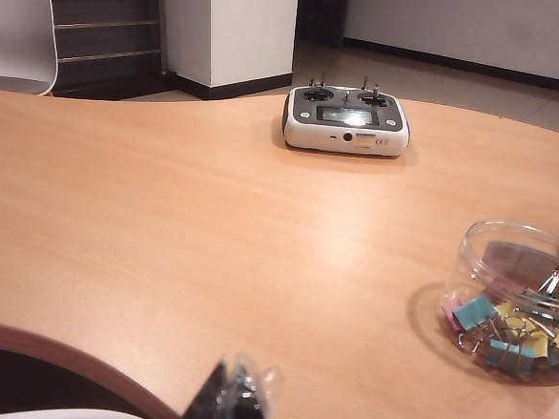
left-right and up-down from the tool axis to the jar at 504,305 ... Right by 16 centimeters; down by 11 centimeters.
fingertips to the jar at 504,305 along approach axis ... 15 centimeters.
